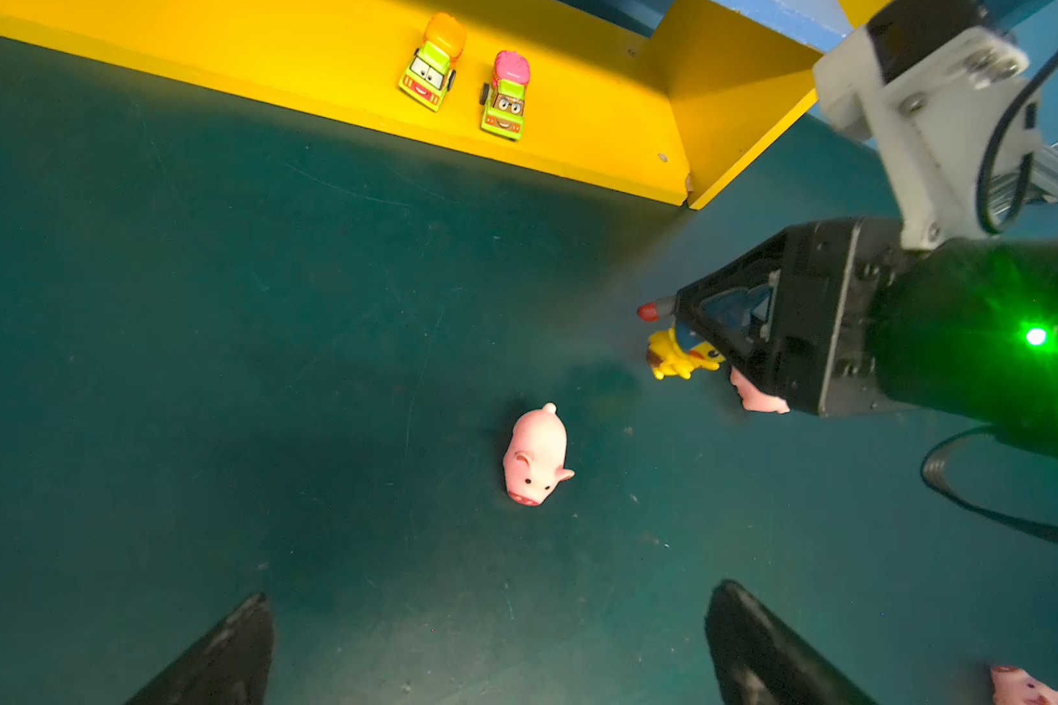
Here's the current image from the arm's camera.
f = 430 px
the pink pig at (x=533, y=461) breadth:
3.3 centimeters
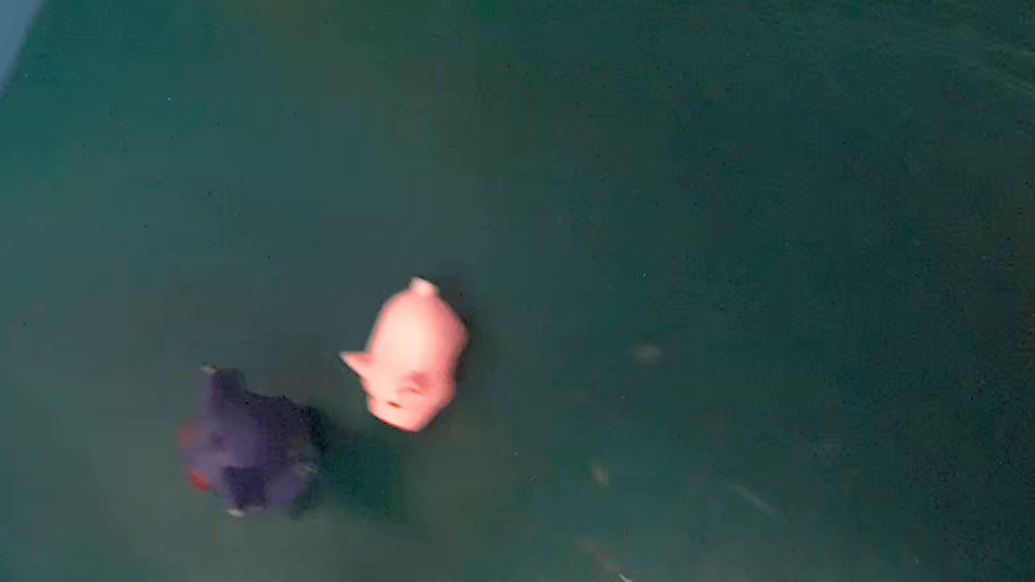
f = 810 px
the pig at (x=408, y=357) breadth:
4.4 centimeters
